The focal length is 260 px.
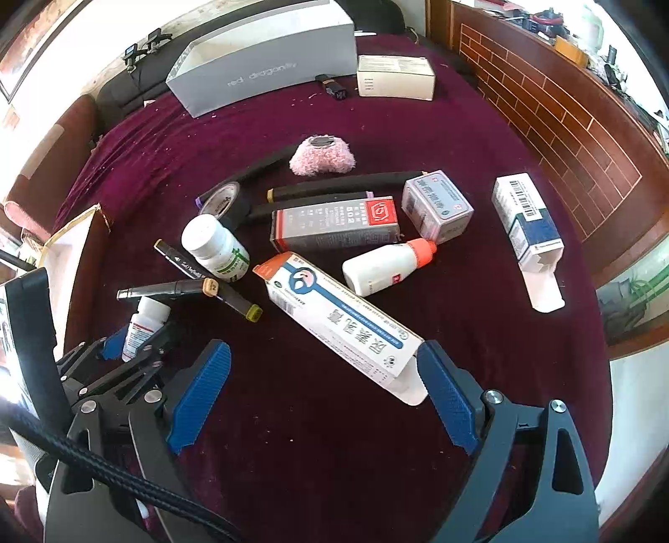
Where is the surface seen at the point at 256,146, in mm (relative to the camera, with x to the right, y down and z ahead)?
(-80, -152, 275)

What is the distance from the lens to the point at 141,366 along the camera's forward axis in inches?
4.96

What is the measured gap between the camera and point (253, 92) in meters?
0.330

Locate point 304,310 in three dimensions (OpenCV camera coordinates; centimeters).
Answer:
(-1.3, 2.4, 16.8)

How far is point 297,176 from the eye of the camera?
0.781 ft

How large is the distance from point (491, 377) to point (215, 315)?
0.712 ft

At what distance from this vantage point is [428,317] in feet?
0.549

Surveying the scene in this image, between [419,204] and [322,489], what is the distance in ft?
0.710

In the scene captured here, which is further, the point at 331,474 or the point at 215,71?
the point at 215,71

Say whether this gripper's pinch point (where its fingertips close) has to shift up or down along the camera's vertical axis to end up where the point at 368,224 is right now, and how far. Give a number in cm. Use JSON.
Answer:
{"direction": "up", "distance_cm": 7.2}

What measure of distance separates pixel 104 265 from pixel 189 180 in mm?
169

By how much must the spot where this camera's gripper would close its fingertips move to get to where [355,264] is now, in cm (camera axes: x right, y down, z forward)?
(1.9, -4.3, 3.7)

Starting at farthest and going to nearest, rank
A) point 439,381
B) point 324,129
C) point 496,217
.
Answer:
point 324,129
point 496,217
point 439,381

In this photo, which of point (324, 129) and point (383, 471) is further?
point (324, 129)

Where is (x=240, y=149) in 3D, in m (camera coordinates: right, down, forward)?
(-0.103, -0.153, 0.279)

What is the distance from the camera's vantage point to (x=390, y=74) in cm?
24.2

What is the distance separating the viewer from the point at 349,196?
0.203 m

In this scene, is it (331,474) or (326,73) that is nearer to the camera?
(331,474)

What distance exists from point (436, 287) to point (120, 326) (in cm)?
30.7

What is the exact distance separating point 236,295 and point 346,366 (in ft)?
0.312

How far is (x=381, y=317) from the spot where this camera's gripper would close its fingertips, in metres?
0.045

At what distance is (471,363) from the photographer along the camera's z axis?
148 mm

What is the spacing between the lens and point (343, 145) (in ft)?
0.711

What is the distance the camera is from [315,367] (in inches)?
6.66

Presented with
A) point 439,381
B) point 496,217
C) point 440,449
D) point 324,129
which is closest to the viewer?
point 439,381

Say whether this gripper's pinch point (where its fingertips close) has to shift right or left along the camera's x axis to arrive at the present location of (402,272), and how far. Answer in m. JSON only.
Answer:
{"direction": "right", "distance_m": 0.053}

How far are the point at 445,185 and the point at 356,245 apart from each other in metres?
0.083
